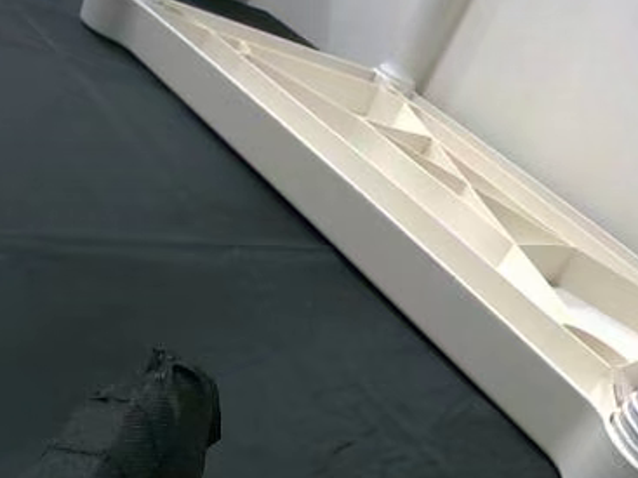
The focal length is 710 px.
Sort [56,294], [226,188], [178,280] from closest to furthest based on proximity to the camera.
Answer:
[56,294]
[178,280]
[226,188]

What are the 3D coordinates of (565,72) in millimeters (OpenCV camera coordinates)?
(259, -175, 730)

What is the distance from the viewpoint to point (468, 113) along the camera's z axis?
31.62 inches

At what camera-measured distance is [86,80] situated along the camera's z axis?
0.470 metres

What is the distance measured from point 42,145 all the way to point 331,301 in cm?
16.1

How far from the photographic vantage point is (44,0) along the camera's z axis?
566mm

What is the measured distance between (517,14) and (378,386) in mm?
587

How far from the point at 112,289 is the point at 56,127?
142 mm

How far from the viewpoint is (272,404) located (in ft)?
0.878

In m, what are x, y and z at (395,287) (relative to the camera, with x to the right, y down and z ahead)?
(0.043, 0.027, 0.389)

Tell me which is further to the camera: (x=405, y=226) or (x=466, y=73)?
(x=466, y=73)

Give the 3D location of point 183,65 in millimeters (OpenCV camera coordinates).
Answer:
(-94, -122, 525)

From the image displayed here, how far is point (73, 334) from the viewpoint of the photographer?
0.828 ft

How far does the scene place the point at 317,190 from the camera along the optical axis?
17.06 inches

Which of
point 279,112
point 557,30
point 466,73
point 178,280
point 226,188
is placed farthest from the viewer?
point 466,73

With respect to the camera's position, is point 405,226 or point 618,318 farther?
point 618,318

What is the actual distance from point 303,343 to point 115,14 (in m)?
0.356

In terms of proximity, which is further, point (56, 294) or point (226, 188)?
point (226, 188)

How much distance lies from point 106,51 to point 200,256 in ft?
0.862

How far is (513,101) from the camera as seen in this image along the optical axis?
0.767 meters

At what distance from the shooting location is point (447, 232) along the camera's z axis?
42.6cm

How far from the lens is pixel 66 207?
326 mm

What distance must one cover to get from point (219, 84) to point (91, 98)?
0.087 meters
